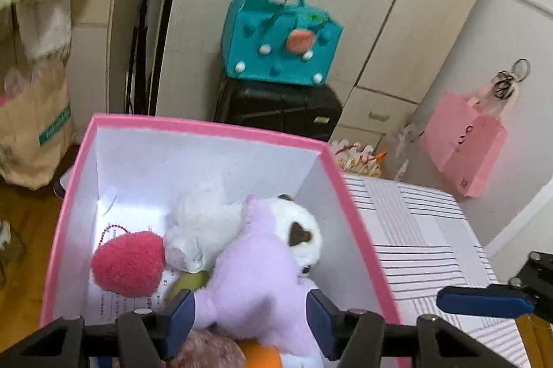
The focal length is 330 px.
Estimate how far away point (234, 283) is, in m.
0.209
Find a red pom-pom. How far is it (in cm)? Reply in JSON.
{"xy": [129, 264], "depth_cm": 23.9}
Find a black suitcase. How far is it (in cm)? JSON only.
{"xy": [293, 109], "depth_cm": 87.0}
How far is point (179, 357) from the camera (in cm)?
18.5
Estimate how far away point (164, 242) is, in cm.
25.1
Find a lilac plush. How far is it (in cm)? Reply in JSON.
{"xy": [255, 294], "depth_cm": 21.0}
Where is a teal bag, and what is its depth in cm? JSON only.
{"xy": [271, 41], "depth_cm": 74.9}
